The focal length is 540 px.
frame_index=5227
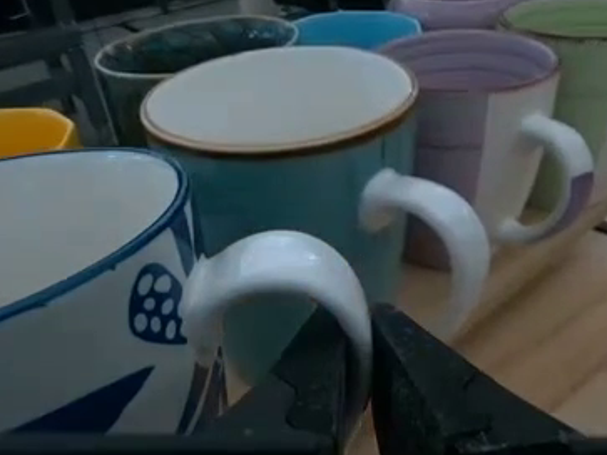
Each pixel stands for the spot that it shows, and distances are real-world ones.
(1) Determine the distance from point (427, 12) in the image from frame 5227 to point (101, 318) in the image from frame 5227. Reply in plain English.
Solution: Roughly 28.8 cm in a straight line.
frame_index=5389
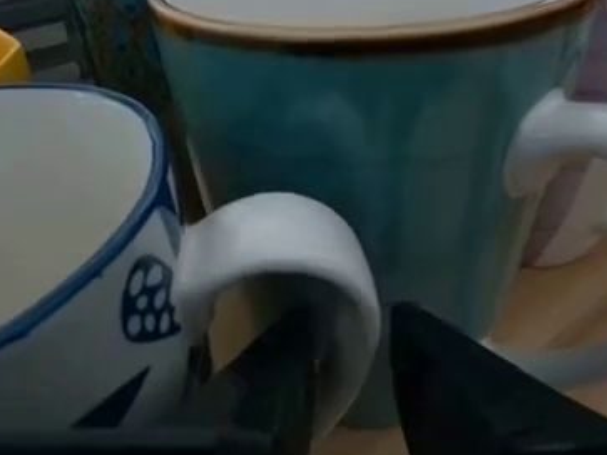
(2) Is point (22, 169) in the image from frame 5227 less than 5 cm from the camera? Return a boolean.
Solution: false
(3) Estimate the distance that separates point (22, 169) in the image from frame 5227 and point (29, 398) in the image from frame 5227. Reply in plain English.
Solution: Looks like 7.3 cm.
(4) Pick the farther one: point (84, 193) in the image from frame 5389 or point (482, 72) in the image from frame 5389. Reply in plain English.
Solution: Farther: point (84, 193) in the image from frame 5389
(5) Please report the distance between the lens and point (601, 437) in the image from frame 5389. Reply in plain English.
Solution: About 5.6 cm from the camera.
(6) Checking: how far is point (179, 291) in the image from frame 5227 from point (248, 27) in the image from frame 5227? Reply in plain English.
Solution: Roughly 23.2 cm.
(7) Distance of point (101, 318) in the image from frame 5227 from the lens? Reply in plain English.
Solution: About 7.7 cm.
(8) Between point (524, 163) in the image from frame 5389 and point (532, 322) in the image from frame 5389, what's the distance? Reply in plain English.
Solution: I'd say 10.3 cm.
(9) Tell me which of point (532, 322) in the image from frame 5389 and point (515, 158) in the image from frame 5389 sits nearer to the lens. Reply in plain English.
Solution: Going with point (515, 158) in the image from frame 5389.
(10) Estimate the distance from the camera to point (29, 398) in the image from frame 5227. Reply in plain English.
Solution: 7.0 cm, roughly.
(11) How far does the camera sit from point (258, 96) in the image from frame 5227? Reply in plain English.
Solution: It's about 18.4 cm away.
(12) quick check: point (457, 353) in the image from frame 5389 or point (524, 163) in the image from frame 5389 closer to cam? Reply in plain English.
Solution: Point (457, 353) in the image from frame 5389 is in front.
